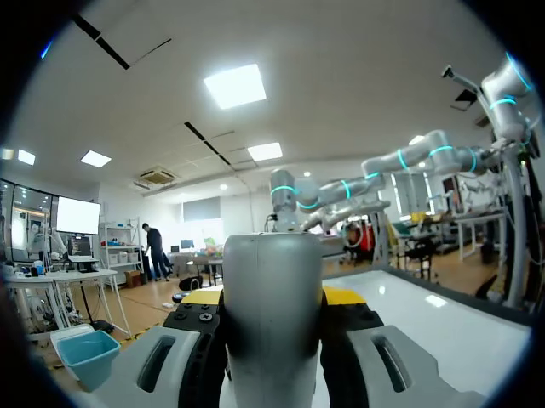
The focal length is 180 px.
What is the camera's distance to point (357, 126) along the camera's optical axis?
8.921ft

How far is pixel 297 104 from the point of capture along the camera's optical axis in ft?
7.149

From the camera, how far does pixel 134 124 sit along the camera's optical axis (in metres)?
1.722

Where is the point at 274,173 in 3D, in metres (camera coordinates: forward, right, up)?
(0.767, -0.010, 0.158)

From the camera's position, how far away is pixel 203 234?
4917 millimetres

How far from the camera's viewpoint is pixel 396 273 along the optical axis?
585 mm

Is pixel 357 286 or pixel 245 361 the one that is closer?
pixel 245 361

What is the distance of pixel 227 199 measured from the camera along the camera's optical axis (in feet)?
16.566

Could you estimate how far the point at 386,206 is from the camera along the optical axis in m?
1.946

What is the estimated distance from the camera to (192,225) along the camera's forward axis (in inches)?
195.87

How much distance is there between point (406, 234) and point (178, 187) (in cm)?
506.0

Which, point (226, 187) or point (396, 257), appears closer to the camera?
point (396, 257)

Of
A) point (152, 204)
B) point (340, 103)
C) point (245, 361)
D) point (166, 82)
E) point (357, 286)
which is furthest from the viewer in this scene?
point (152, 204)

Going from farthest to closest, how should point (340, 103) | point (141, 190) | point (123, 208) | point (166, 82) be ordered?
point (141, 190), point (123, 208), point (340, 103), point (166, 82)

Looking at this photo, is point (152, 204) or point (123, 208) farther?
point (152, 204)

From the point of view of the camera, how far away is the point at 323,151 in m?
3.708

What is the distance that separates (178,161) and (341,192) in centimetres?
344.6

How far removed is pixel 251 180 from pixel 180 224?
2.697m

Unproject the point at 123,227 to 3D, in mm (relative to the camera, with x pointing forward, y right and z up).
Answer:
(3243, -3801, -418)

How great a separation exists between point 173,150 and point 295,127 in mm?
2168

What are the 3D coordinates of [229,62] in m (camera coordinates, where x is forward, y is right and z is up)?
(1.318, -0.479, 1.500)

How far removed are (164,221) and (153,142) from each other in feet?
10.686

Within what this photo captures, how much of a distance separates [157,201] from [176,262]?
6.709ft
